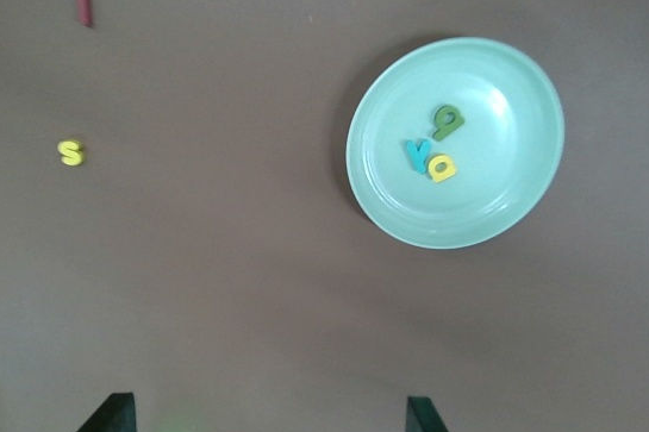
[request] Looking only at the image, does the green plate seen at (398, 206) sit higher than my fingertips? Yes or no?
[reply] Yes
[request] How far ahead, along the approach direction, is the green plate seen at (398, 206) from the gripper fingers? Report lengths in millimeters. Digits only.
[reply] 314
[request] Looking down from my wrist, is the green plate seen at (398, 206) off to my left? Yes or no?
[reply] No
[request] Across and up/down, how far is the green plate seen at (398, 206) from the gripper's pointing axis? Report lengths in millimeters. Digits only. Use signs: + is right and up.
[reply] (108, 57)
